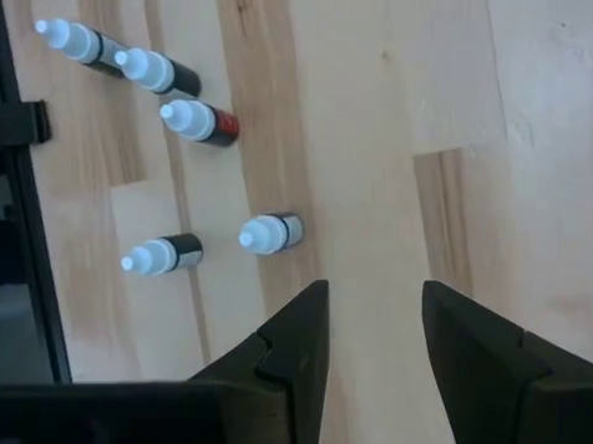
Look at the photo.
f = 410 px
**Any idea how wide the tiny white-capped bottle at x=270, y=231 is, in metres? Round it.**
0.02

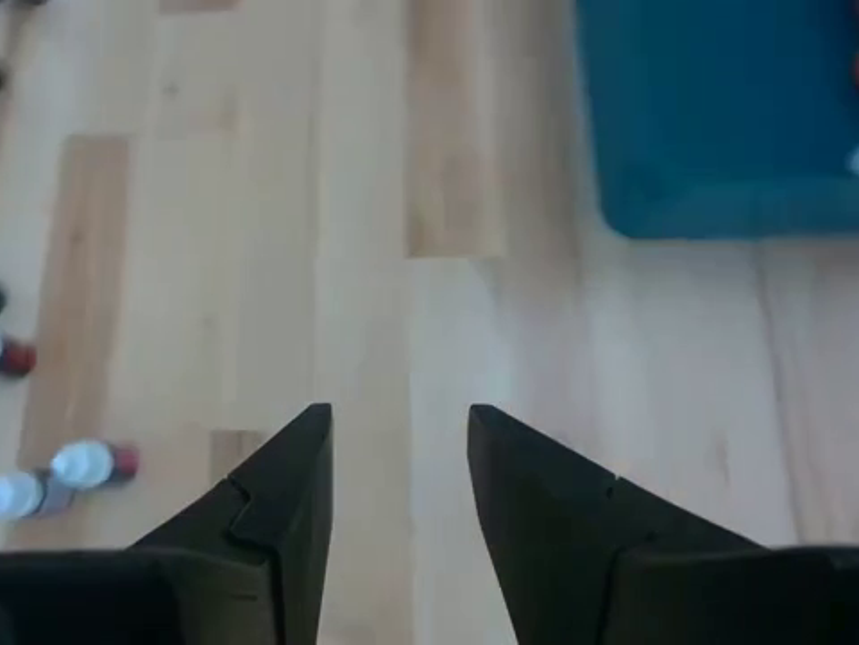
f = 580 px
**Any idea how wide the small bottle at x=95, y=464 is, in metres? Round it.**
0.02

